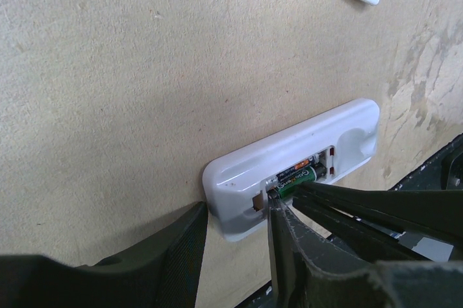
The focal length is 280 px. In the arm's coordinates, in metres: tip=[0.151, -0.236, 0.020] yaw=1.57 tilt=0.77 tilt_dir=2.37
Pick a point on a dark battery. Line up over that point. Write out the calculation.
Dark battery: pixel (311, 173)
Going straight down, the gripper lands at: (240, 203)
Offset right in the image ≈ 0.044 m
Offset up in the image ≈ 0.010 m
Image right, in the arm's axes = (cos(yaw), sin(yaw)) = (cos(1.57), sin(1.57)) = (0.001, 1.000)
Image up, in the arm's axes = (-sin(yaw), cos(yaw)) = (-1.000, 0.001)
Move = offset right · image right + offset up · image up = 0.044 · (0.001, 1.000) + 0.010 · (-1.000, 0.001) = (-0.010, 0.044) m
Target = tip + move = (0.151, -0.236) + (-0.010, 0.044) = (0.141, -0.192) m
Length of the move = √((-0.010)² + 0.044²) = 0.045 m
Lined up already (within 0.02 m)? 0.045 ≥ 0.02, so no
